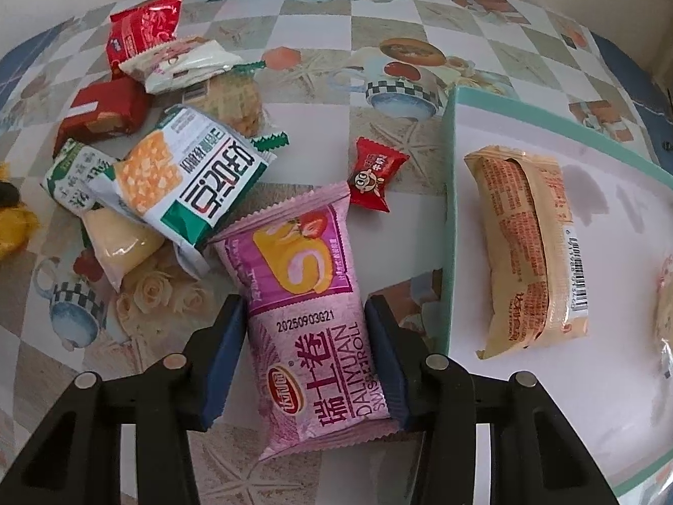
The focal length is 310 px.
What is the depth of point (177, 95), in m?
0.204
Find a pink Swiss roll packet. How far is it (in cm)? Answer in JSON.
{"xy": [307, 314], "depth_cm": 10.0}
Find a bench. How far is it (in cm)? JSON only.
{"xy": [322, 14], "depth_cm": 24.0}
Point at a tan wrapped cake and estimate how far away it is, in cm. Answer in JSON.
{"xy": [529, 248], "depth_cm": 10.3}
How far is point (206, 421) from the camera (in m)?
0.061
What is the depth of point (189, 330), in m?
0.135
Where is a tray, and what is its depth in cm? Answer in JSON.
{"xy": [454, 218], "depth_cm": 12.1}
